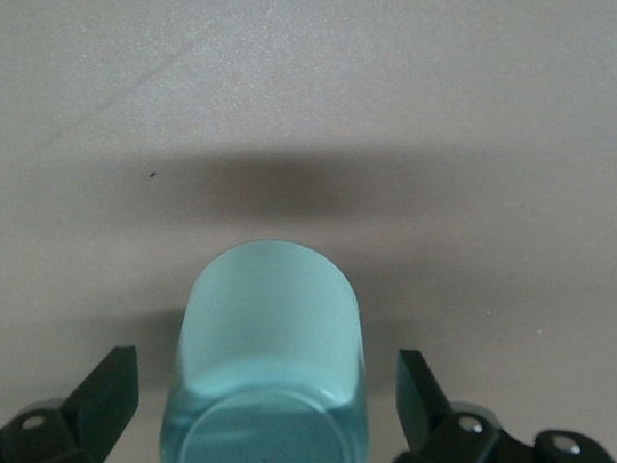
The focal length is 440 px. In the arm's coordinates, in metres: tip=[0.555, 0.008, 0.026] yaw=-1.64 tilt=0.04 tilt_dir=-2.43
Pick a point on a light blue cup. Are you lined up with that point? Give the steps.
Light blue cup: at (266, 397)
Where the gripper would land: (272, 360)
Offset right in the image ≈ 0.001 m
Offset up in the image ≈ 0.018 m, after correcting for the viewing angle (in raw pixels, the point is below the landing spot)
Image right, in the arm's axes = (cos(yaw), sin(yaw)) = (cos(-1.64), sin(-1.64)) = (-0.069, -0.998)
Image up, in the arm's axes = (-sin(yaw), cos(yaw)) = (0.998, -0.069)
Move = offset right · image right + offset up · image up = 0.001 · (-0.069, -0.998) + 0.018 · (0.998, -0.069) = (0.018, -0.002) m
Target = tip + move = (0.555, 0.008) + (0.018, -0.002) = (0.573, 0.006) m
Length of the move = √(0.018² + (-0.002)²) = 0.018 m
Lined up (within 0.02 m)? 0.018 < 0.02, so yes
